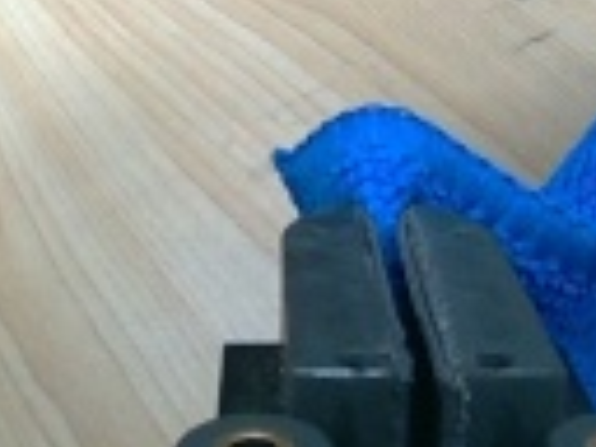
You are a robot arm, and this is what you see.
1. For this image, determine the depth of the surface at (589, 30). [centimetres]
32.0 centimetres
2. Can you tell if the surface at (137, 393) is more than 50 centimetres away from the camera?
no
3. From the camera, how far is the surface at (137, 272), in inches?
10.6 inches
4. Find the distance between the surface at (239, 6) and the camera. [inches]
13.7 inches
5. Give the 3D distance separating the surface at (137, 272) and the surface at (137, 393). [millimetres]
39 millimetres
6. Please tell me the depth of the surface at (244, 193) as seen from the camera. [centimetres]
28.5 centimetres
